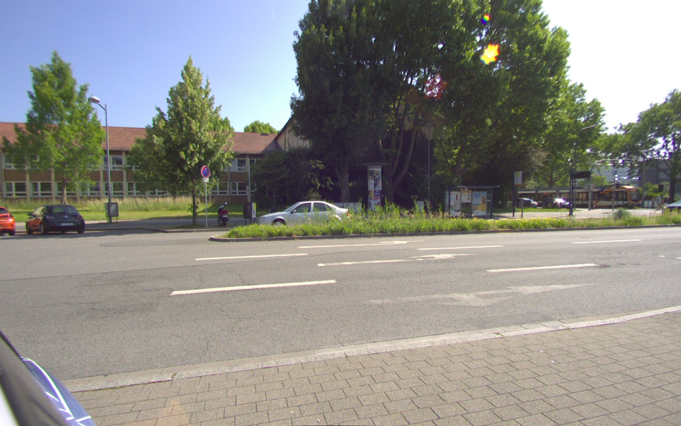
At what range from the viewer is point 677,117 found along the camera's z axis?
185 feet

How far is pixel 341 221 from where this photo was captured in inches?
559

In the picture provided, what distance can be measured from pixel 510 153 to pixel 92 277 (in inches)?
1486

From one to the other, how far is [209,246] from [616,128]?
8625 centimetres

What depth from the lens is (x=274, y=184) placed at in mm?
34254

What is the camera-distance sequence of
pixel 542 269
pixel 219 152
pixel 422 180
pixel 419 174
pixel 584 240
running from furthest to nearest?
1. pixel 422 180
2. pixel 419 174
3. pixel 219 152
4. pixel 584 240
5. pixel 542 269

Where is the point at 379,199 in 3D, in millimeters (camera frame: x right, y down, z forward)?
(3802, -1016, 30538)

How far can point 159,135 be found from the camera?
1775cm

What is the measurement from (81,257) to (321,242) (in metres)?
6.67

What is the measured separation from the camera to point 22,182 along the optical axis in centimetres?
4661

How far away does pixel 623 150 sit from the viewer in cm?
6096

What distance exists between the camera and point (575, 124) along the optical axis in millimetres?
47221

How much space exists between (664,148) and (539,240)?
65.1m

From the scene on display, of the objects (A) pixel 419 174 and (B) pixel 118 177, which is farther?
(B) pixel 118 177

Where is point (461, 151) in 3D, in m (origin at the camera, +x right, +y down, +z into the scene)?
(12.31, -5.75, 34.50)

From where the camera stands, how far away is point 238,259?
8.81 meters

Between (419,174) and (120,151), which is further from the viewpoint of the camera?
(120,151)

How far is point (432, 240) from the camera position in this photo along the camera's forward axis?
40.3 feet

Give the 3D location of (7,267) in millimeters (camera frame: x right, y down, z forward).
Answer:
(-7449, 1241, 8049)

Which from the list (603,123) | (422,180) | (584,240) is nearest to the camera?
(584,240)

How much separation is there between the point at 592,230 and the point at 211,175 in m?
18.8

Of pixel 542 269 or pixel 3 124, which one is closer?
pixel 542 269

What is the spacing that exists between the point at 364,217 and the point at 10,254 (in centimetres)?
1126
